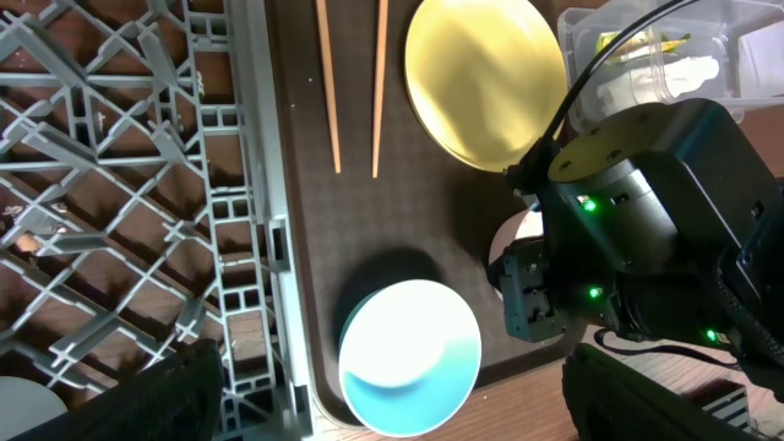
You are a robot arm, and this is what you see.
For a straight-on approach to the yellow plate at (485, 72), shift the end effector 3.5 inches to the right and 1.2 inches up.
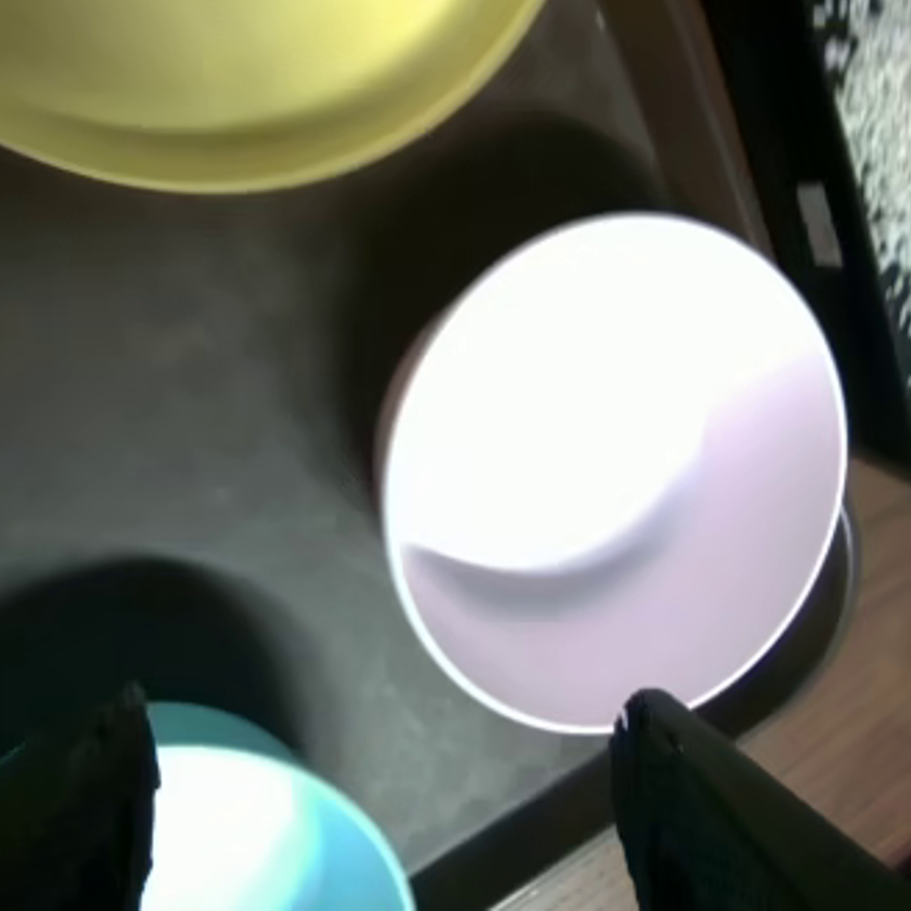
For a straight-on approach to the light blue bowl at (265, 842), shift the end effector 1.2 inches to the left and 5.1 inches down.
